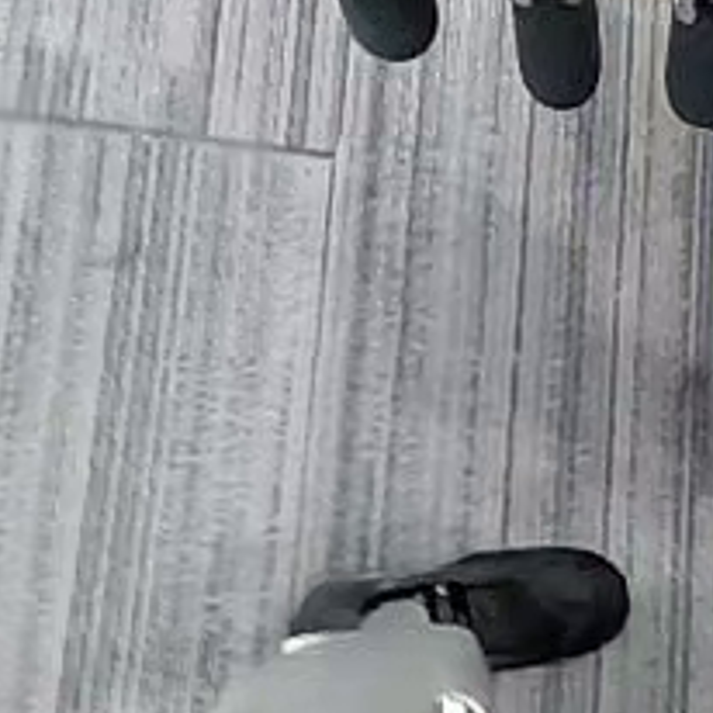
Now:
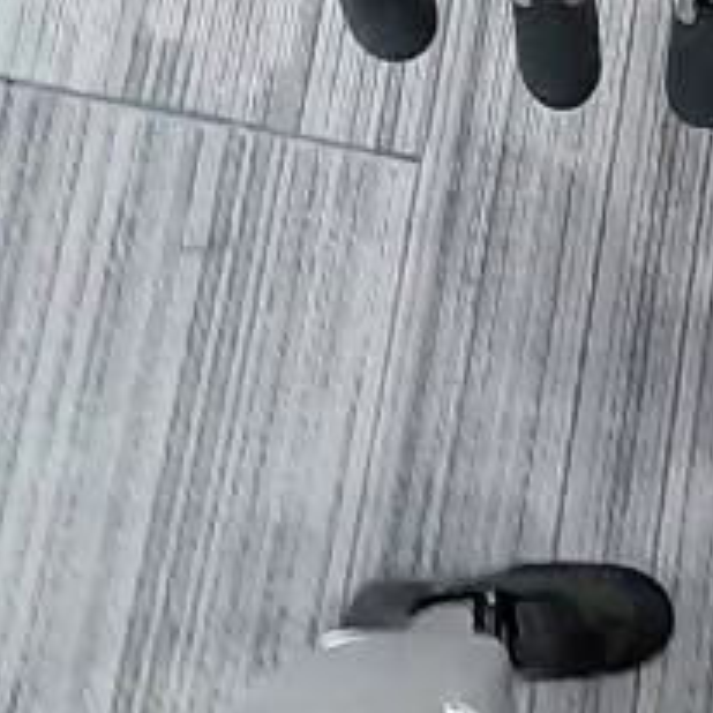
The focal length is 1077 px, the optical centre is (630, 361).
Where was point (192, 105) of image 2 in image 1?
[91, 115]
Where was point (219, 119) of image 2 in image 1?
[121, 127]
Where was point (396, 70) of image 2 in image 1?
[307, 67]
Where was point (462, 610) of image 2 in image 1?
[413, 605]
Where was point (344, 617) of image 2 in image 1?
[291, 624]
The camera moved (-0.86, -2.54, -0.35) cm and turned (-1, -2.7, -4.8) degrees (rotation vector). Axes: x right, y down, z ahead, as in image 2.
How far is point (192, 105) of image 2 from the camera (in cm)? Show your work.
Same point in image 1: (91, 115)
Lens distortion: small
With the camera's turn undone = (91, 115) rotated by (1, 2.7, 4.8) degrees = (173, 59)
Shift in y = 59 - 105 = -46 px
Pixels from centre = 59 - 361 = -302 px
Depth = (focal length · move down - pixels from centre · move ahead) / shift = (1077 · (-2.54) - (-302) · (-0.35)) / (-46) = (-2735.58 - 105.7) / (-46) = -2841.28 / (-46) = 61.8 cm
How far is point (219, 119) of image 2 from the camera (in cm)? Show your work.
Same point in image 1: (121, 127)
Lens distortion: small
With the camera's turn undone = (121, 127) rotated by (1, 2.7, 4.8) degrees = (201, 73)
Shift in y = 73 - 119 = -46 px
Pixels from centre = 73 - 361 = -288 px
Depth = (focal length · move down - pixels from centre · move ahead) / shift = (1077 · (-2.54) - (-288) · (-0.35)) / (-46) = (-2735.58 - 100.8) / (-46) = -2836.38 / (-46) = 61.7 cm
